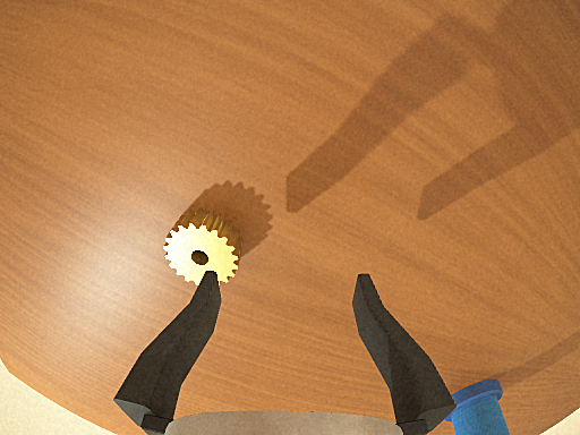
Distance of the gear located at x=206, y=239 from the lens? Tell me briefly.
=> From where the picture was taken, the gear located at x=206, y=239 is about 15.0 centimeters away.
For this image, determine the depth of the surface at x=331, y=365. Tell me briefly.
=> Measured from the camera, the surface at x=331, y=365 is 23.6 centimeters away.
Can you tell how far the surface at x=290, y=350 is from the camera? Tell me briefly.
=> The surface at x=290, y=350 appears at a camera distance of 22.5 centimeters.
